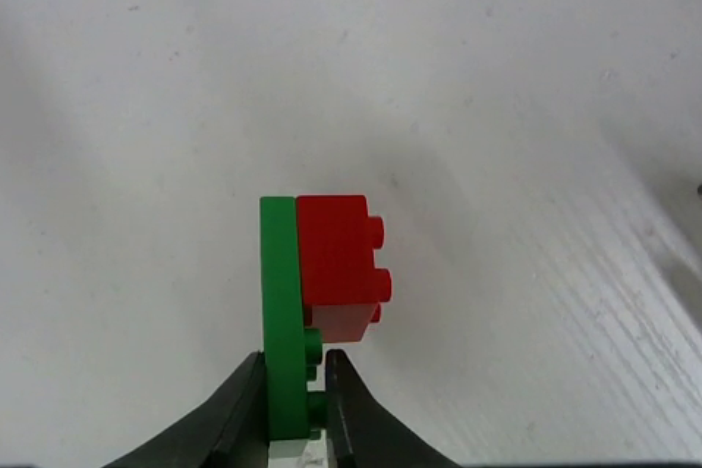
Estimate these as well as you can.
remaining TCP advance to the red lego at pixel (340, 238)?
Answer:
0.8 inches
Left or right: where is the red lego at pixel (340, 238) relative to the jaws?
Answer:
right
